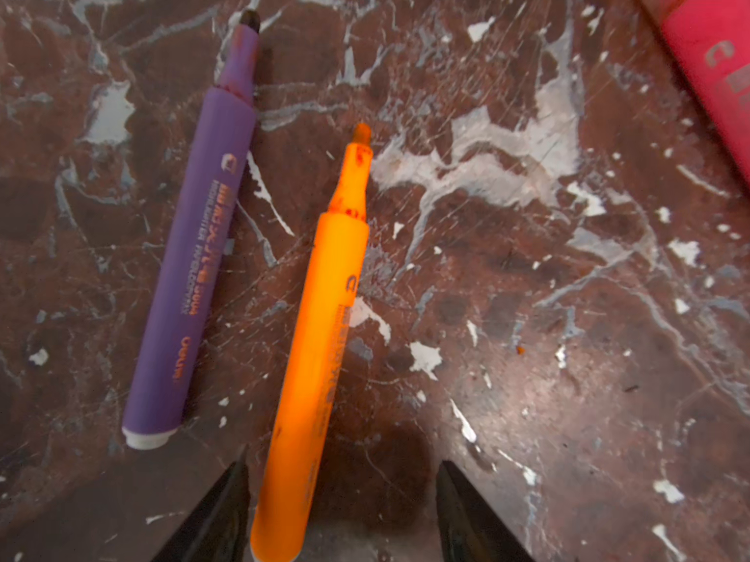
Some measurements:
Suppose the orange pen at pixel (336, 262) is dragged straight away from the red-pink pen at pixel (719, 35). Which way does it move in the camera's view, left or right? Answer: Left
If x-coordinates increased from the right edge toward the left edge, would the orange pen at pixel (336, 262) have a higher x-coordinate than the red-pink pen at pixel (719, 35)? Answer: Yes
